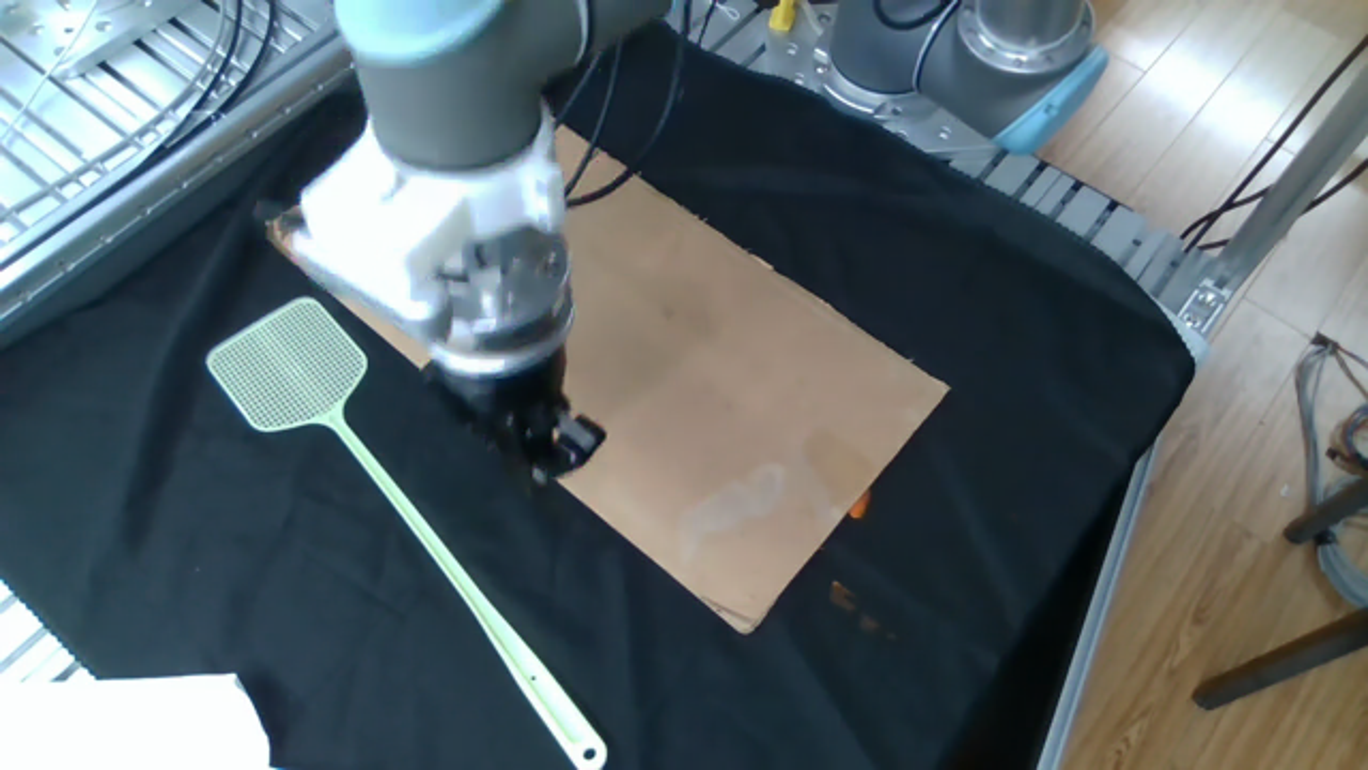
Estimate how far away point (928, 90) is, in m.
0.93
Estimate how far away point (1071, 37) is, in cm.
81.1
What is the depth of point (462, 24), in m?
0.37
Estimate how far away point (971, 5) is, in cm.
85.1
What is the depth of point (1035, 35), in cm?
80.2
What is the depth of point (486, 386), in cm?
54.8
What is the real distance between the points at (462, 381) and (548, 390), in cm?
4.8
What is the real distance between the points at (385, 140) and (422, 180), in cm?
2.2
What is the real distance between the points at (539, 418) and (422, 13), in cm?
27.4
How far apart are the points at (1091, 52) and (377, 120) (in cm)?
66.8
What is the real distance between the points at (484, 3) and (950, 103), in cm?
64.9
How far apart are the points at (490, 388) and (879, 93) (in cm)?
61.3
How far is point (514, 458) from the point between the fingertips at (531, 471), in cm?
1.5
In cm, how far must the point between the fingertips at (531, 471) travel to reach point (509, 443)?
2.9
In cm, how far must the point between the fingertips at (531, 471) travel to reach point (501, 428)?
4.9
